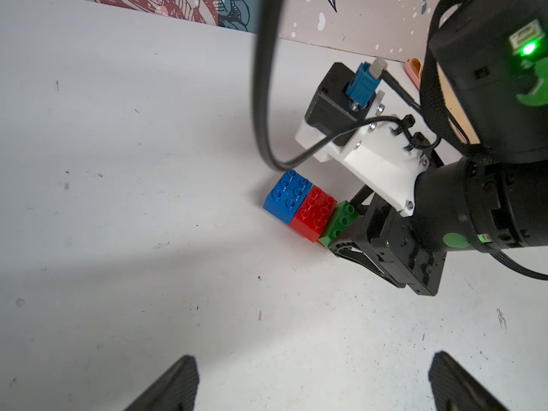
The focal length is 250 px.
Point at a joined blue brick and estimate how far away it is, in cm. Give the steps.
Position in the image: (287, 196)
Edges: (274, 215), (301, 176)
Apparent size = √((301 - 274)² + (215 - 176)²) = 47 px
True size ≈ 4.9 cm
Distance from the camera = focal length × true size / apparent size = 250 × 4.9 / 47 = 26.1 cm
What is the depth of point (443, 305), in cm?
32.1
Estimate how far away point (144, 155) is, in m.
0.261
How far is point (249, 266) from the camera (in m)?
0.250
